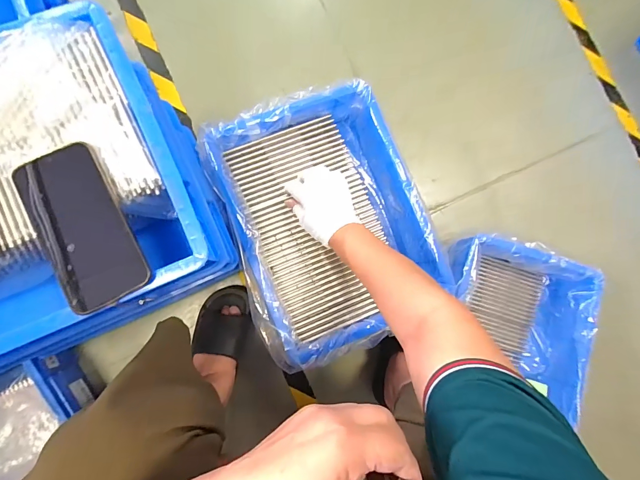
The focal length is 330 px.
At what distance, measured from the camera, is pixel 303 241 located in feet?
1.900

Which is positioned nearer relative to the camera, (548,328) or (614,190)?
(548,328)

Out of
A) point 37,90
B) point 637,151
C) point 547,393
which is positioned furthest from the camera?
point 637,151

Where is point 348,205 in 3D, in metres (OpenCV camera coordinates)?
(0.047, -0.057, 0.546)

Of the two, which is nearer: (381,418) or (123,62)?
(381,418)

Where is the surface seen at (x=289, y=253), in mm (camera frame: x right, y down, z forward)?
(-53, 23, 574)

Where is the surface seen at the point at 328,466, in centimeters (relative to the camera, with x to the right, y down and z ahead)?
(0.5, 12.9, 19.0)

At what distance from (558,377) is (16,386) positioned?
3.493 ft

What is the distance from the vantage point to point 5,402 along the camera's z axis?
57.6 cm

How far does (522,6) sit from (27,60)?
0.907 metres

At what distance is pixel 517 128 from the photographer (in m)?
0.767

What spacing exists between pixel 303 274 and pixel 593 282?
62.4cm

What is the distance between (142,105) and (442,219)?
0.727 metres

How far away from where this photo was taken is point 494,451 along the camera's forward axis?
0.216m

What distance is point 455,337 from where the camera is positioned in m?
0.312

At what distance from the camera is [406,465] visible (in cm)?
21.0

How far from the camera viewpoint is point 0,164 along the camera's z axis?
1.109 feet

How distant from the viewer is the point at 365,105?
1.926 feet

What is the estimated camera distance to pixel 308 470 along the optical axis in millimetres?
188

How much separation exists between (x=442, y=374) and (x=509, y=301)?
59.4 centimetres

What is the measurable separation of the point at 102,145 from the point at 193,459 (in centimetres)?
32.9

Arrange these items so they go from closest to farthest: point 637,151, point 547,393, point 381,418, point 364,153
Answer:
point 381,418 → point 364,153 → point 547,393 → point 637,151
